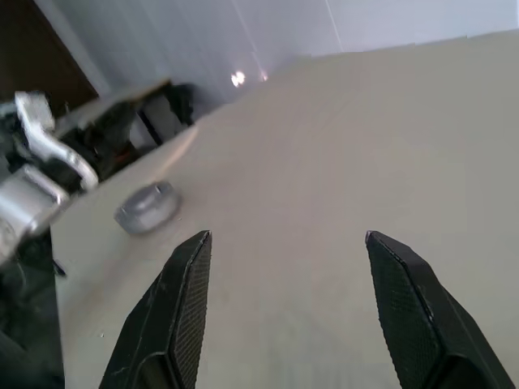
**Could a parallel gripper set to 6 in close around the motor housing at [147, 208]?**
Yes.

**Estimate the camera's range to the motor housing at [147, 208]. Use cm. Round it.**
Around 46 cm.

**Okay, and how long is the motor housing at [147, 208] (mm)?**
Around 92 mm.

